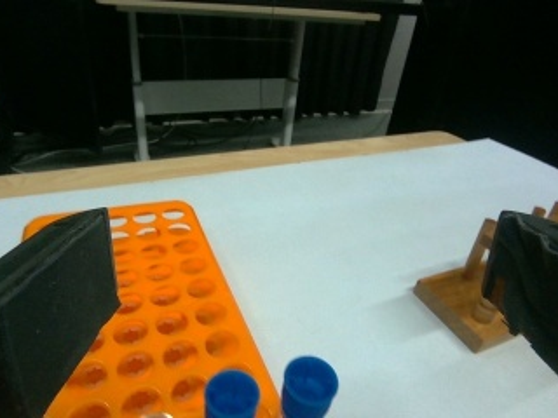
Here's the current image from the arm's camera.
Can you measure the blue-capped tubes at (309,387) to point (276,60)? (in feet) Return JSON. Answer: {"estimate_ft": 7.2}
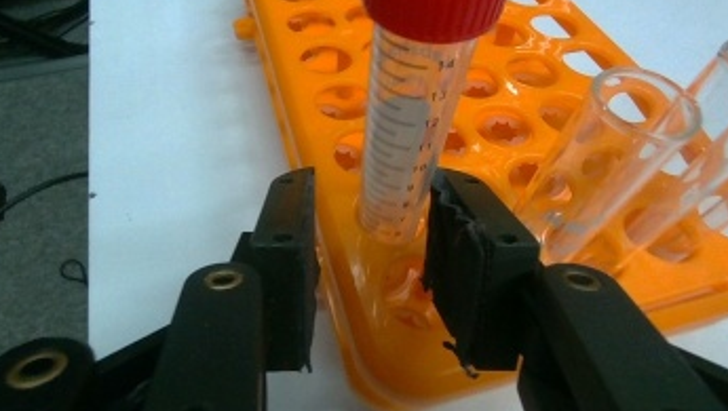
Can you measure point (214,91) to the red-capped tube at (416,98)? (in feet) Return JSON. Answer: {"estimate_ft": 0.6}
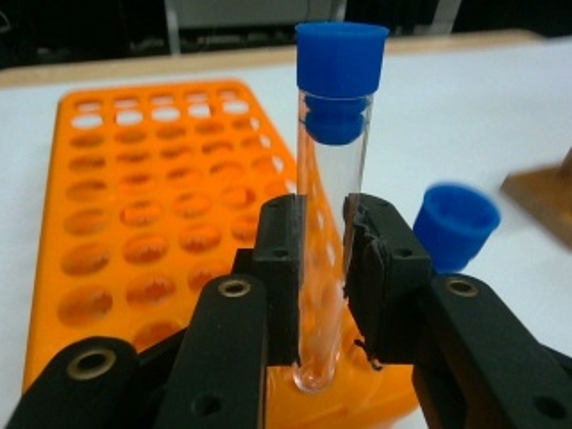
Can you measure point (100,38) to the blue cap at (342,58)? (in feet) Return JSON. Answer: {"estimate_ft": 5.9}
